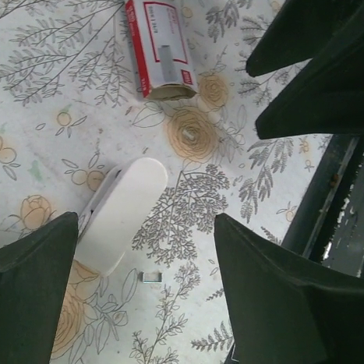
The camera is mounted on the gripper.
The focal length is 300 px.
nearer jaws the white stapler at column 124, row 217 vs the tiny metal scrap at column 152, row 277	the white stapler
side shift to align with the staples at column 158, row 44	right: 0.8 centimetres
the staples at column 158, row 44 forward separation from the fingertips along the tool axis	11.2 centimetres
